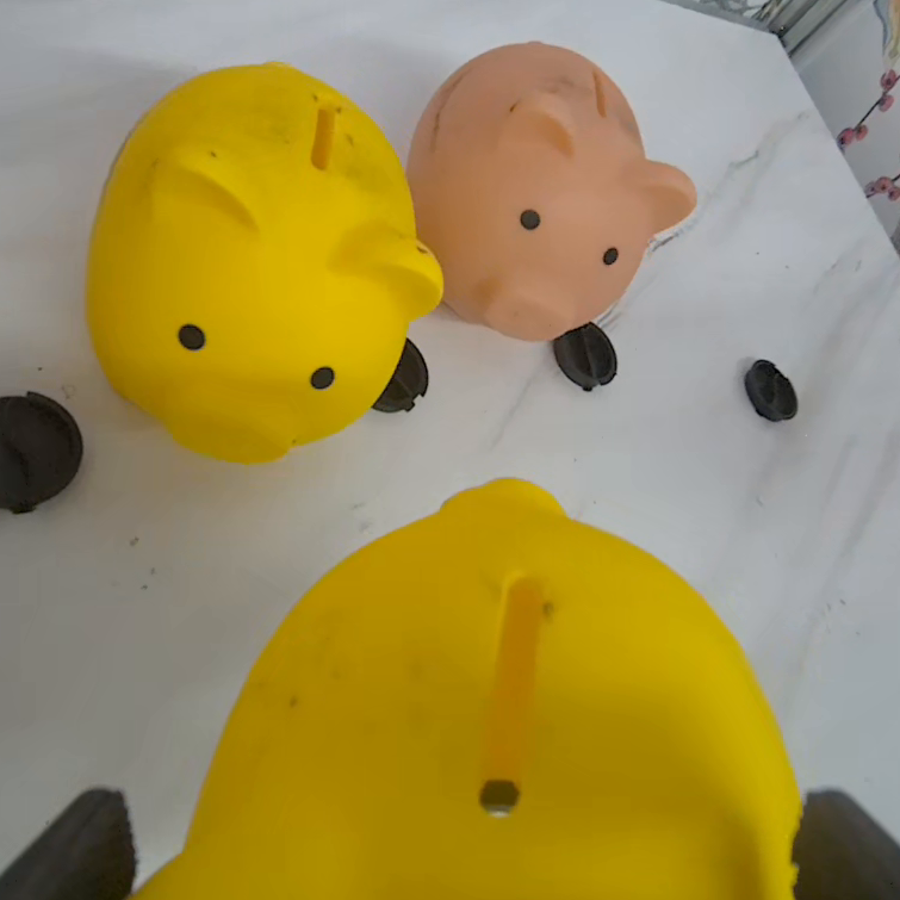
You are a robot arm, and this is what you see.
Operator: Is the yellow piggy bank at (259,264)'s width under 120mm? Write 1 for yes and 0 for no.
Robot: 1
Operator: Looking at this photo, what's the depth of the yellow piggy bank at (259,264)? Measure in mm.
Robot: 207
